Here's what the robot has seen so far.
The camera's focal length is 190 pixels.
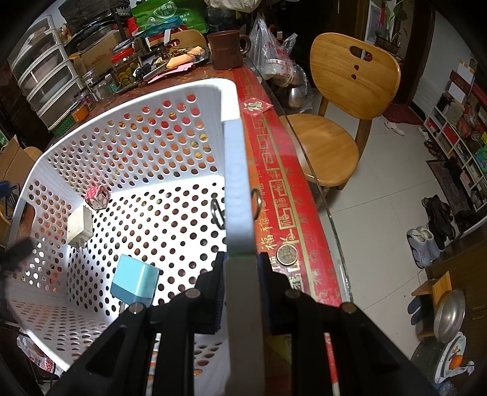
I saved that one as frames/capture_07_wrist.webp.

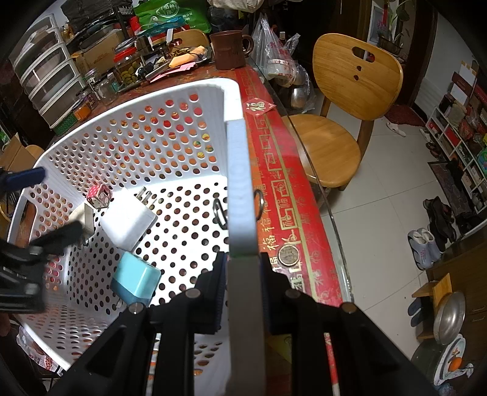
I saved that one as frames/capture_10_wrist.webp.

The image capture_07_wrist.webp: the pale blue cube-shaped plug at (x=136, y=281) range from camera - 6.4 inches
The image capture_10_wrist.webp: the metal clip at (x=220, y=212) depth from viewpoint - 8.7 inches
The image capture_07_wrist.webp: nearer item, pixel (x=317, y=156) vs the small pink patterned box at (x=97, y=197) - The small pink patterned box at (x=97, y=197)
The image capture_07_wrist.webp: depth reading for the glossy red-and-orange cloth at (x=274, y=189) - 8.9 inches
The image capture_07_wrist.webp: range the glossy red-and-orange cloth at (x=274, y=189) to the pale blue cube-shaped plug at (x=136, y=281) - 7.6 inches
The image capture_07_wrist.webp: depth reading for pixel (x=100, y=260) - 8.2 inches
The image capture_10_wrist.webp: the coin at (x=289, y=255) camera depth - 7.3 inches
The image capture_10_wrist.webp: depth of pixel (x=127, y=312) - 2.5 inches
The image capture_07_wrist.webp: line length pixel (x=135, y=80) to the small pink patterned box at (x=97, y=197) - 20.9 inches
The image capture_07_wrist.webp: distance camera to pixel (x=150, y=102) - 6.8 inches
